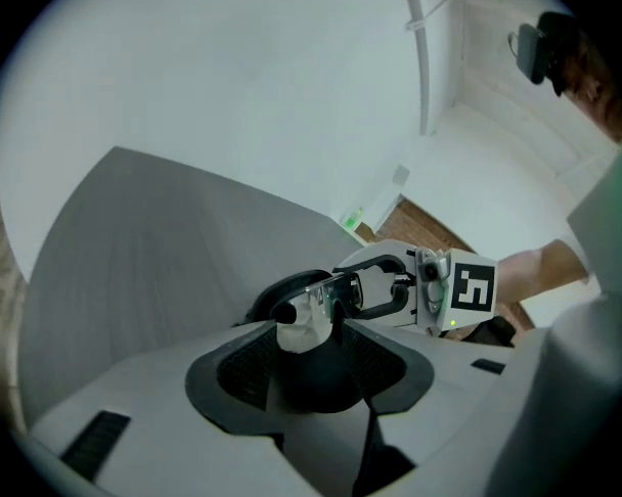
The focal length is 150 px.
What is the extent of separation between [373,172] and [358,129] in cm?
49.8

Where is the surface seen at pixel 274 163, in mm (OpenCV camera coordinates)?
(-144, -342, 564)

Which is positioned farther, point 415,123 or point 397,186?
point 397,186

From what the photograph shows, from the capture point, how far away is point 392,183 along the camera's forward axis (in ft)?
4.966

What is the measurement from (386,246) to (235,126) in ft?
1.748

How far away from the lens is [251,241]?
26.6 cm

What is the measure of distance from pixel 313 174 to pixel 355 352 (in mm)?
797

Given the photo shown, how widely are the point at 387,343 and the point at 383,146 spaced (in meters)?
1.304

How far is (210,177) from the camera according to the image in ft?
1.263

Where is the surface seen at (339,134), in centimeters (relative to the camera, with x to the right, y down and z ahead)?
(14.0, -56.3, 65.7)

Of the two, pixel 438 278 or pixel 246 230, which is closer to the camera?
pixel 438 278

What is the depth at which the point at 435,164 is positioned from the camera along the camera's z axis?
126.0 cm

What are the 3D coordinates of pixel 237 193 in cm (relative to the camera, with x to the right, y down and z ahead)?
(-21.4, -16.1, 41.5)

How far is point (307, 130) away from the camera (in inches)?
21.46

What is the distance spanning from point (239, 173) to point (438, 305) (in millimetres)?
637

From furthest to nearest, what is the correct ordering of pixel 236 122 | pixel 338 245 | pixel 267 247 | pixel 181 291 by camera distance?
pixel 338 245
pixel 236 122
pixel 267 247
pixel 181 291

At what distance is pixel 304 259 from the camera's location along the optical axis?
1.111 feet

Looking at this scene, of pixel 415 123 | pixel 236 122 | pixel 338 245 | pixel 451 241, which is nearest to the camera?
pixel 236 122

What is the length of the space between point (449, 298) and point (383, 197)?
169.4 centimetres

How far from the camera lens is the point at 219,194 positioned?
1.097 feet

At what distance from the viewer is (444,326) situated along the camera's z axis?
0.133 metres

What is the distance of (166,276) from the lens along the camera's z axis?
0.377 feet

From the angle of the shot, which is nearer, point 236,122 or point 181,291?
point 181,291
